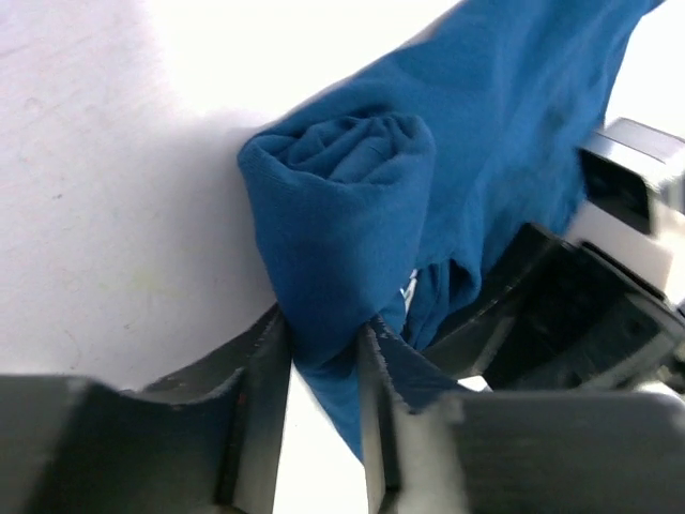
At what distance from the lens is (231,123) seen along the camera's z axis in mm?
109

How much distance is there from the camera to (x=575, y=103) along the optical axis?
0.246 m

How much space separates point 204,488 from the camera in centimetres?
6.2

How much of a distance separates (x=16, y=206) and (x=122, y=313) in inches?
1.45

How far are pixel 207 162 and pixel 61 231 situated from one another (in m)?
0.037

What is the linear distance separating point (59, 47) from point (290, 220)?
0.202ft

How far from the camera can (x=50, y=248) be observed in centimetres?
9.1

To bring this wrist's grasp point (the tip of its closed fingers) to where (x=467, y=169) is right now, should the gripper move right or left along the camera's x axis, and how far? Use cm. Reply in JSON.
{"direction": "right", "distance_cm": 5.8}

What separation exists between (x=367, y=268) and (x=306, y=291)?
1.9cm

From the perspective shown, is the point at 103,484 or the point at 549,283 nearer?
the point at 103,484

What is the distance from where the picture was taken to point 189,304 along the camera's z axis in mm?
124

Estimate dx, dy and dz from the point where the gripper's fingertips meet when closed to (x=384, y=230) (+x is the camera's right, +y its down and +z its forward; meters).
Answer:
(0.019, -0.026, -0.023)

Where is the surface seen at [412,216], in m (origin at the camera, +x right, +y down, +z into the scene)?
(0.023, -0.014, 0.136)

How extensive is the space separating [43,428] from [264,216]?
0.296 feet

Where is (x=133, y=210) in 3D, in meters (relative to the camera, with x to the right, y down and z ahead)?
(-0.050, -0.012, 0.100)

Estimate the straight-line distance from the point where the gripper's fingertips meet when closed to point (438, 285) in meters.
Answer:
0.076

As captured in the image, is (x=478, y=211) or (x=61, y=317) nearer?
(x=61, y=317)

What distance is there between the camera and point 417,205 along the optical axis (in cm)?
13.7

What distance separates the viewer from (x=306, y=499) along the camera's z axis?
0.233 m

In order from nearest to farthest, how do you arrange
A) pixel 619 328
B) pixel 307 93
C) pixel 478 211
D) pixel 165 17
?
pixel 165 17 → pixel 307 93 → pixel 619 328 → pixel 478 211

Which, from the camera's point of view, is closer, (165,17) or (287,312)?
(165,17)

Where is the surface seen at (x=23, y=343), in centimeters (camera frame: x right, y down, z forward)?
(-7.3, 1.9, 9.5)

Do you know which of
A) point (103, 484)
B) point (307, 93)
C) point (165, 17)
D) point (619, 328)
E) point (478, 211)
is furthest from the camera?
point (478, 211)

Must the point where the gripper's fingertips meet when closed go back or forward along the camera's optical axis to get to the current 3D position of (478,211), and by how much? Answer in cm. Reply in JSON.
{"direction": "forward", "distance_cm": 5.0}

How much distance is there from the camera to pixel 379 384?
78 millimetres

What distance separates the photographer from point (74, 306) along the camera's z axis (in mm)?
100

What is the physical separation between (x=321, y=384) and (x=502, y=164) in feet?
0.451
